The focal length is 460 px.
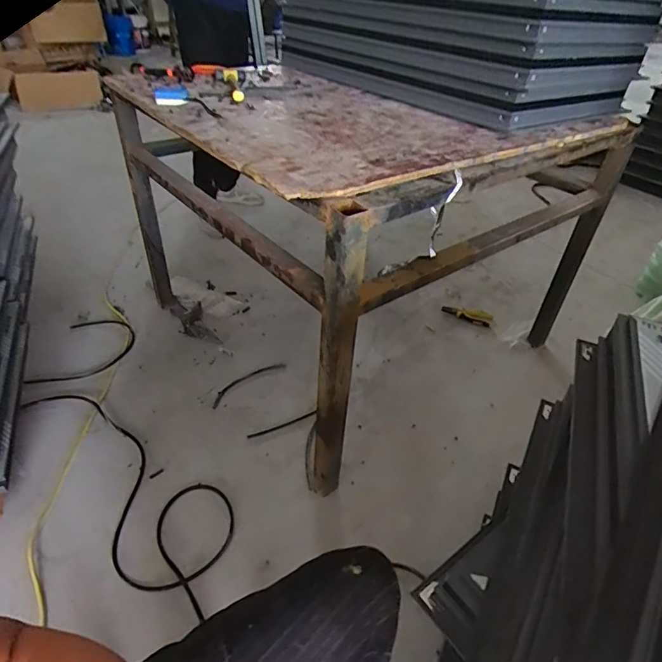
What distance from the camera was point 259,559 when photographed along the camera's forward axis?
0.998 metres

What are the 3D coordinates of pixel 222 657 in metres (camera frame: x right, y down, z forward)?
(-0.105, 0.314, 0.441)

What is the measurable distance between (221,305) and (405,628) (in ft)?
3.669

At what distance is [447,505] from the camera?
1.160 metres

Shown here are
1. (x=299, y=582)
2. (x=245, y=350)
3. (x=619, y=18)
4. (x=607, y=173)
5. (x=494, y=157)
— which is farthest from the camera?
(x=245, y=350)

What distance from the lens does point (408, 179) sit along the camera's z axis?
2.451ft

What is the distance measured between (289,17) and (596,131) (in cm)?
85.9

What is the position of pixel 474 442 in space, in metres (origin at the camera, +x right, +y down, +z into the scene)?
(0.398, 0.310, 1.272)

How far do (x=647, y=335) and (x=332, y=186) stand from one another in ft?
1.495

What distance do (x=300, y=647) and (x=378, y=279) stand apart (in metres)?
0.579

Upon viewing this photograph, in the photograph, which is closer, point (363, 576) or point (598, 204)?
point (363, 576)

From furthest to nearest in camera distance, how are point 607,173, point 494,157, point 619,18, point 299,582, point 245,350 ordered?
point 245,350 > point 607,173 > point 619,18 > point 494,157 > point 299,582

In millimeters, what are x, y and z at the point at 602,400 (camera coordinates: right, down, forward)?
(302, 77, 510)

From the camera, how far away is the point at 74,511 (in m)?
1.019

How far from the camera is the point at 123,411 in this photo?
49.21 inches

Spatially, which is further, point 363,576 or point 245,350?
point 245,350

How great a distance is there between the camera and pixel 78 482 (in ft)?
3.507

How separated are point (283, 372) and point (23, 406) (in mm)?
699

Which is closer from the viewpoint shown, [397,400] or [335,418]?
[335,418]

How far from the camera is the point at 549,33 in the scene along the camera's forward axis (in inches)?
33.84

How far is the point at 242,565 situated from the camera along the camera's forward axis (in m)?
0.982

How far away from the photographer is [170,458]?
116.0cm

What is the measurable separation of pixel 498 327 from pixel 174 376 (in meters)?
1.118
